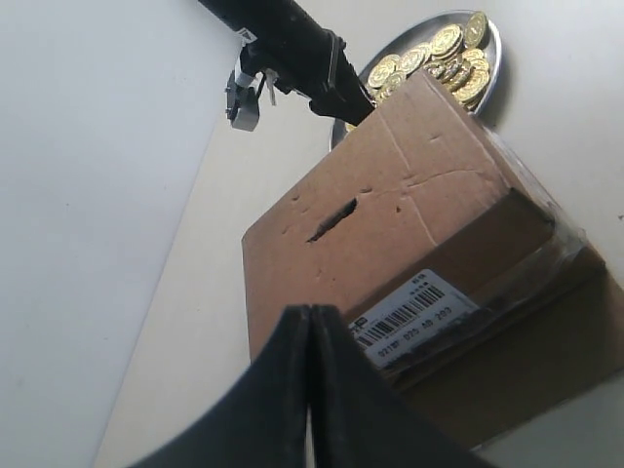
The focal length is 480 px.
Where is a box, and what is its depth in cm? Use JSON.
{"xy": [419, 229], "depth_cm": 25.6}
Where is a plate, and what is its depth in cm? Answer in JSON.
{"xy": [423, 31], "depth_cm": 51.7}
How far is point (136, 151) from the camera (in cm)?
76.8
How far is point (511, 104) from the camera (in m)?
0.389
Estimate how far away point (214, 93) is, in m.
0.900
